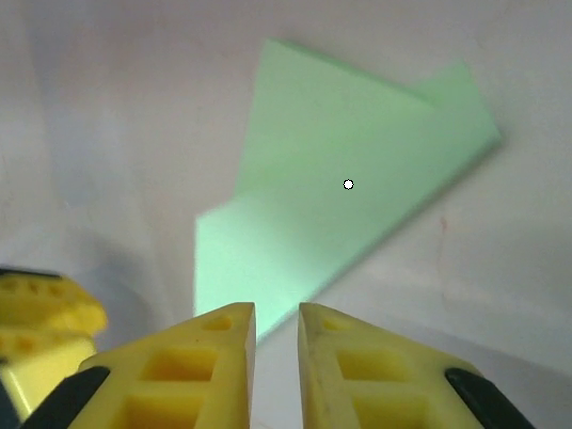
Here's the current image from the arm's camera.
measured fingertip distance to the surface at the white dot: 0.062 metres.
